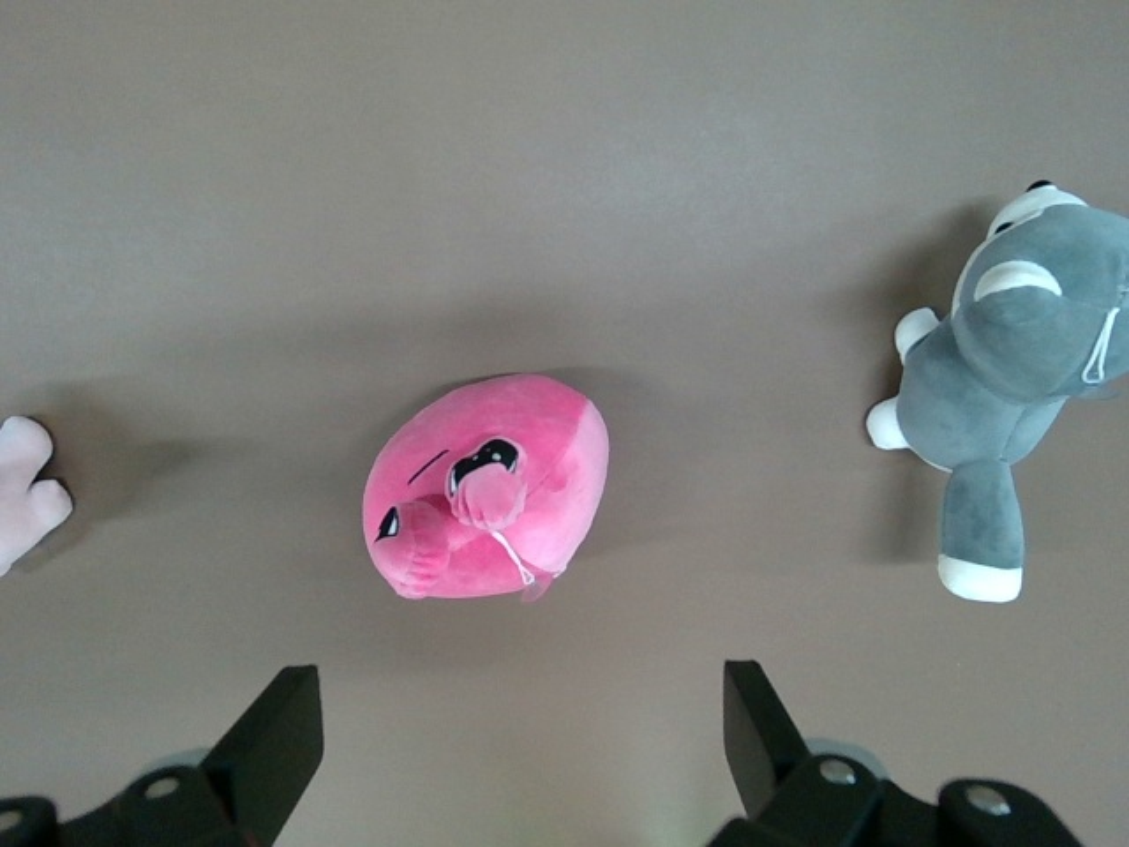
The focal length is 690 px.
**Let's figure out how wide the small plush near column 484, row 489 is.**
15.9cm.

